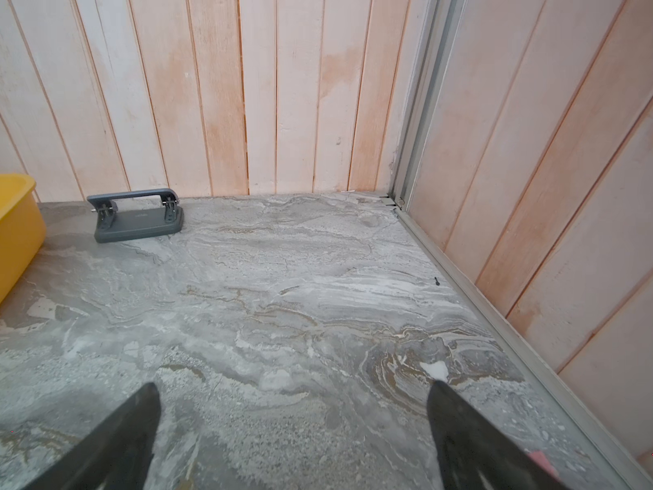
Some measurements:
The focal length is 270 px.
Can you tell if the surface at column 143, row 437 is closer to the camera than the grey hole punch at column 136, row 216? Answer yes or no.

yes

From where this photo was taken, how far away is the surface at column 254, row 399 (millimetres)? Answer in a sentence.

Relative to the camera, the surface at column 254, row 399 sits at a depth of 200 millimetres.

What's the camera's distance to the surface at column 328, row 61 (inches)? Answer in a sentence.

The surface at column 328, row 61 appears at a camera distance of 15.6 inches.

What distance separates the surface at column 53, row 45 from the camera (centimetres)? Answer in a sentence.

The surface at column 53, row 45 sits 31.9 centimetres from the camera.

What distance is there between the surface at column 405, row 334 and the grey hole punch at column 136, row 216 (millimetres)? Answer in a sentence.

Between the surface at column 405, row 334 and the grey hole punch at column 136, row 216, the distance is 361 millimetres.

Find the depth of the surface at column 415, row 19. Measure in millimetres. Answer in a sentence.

In camera coordinates, the surface at column 415, row 19 has a depth of 396 millimetres.

